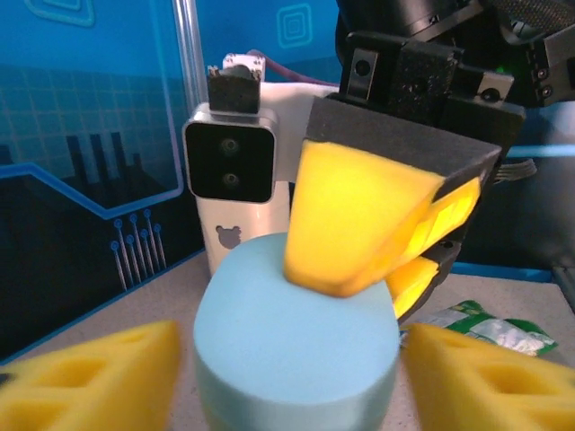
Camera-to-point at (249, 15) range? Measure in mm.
approximately 735 mm
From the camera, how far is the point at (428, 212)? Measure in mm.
approximately 80 mm
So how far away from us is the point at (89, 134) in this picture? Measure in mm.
approximately 615 mm
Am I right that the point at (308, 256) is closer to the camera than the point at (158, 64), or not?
yes
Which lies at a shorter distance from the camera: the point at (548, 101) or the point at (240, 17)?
the point at (548, 101)
